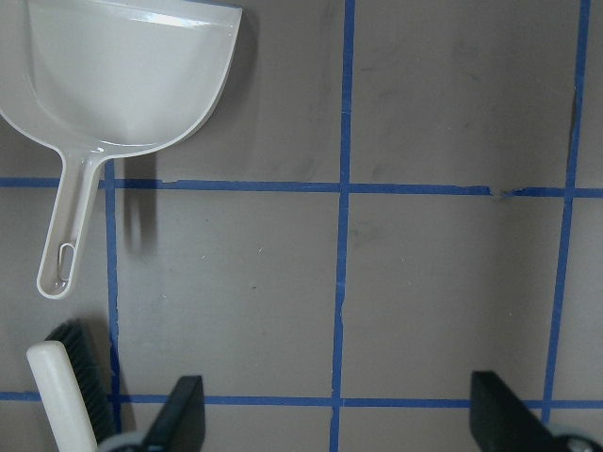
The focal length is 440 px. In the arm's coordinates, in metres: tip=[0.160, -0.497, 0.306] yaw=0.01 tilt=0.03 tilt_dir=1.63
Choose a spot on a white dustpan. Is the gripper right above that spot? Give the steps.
White dustpan: pixel (107, 79)
Spot straight below the gripper: (316, 261)
Offset right in the image ≈ -0.208 m
Offset up in the image ≈ 0.190 m
Image right, in the arm's axes = (cos(yaw), sin(yaw)) = (cos(0.01), sin(0.01)) = (1.000, 0.010)
Image up, in the arm's axes = (-sin(yaw), cos(yaw)) = (-0.010, 1.000)
Move = offset right * image right + offset up * image up = -0.208 * (1.000, 0.010) + 0.190 * (-0.010, 1.000) = (-0.210, 0.188) m
Target = tip + move = (0.160, -0.497) + (-0.210, 0.188) = (-0.050, -0.309) m
Distance to move = sqrt((-0.210)^2 + 0.188^2) = 0.282 m
Lined up (within 0.02 m)? 0.282 >= 0.02, so no
